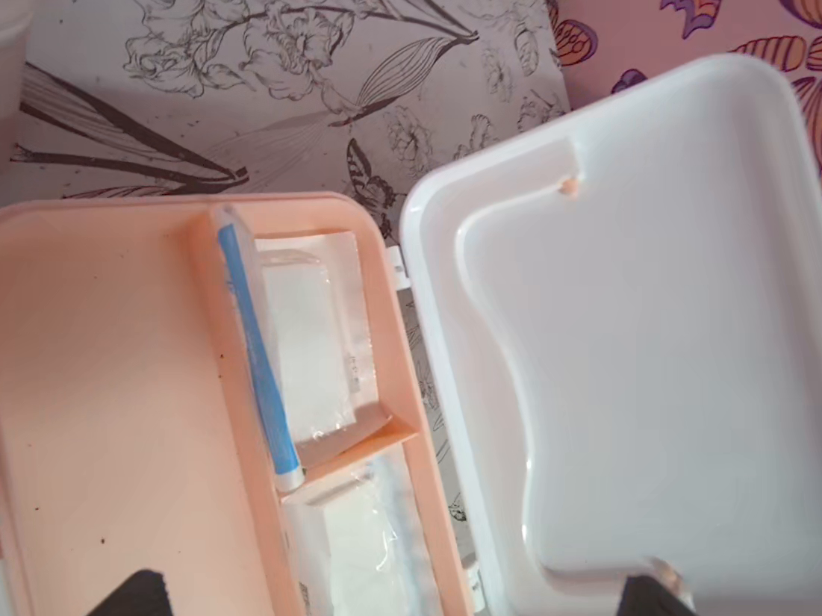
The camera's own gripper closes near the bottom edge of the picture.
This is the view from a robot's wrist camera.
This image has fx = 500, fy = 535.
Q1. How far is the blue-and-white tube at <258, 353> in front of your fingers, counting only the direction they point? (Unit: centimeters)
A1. 9.4 cm

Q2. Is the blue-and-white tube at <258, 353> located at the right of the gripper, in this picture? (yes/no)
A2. no

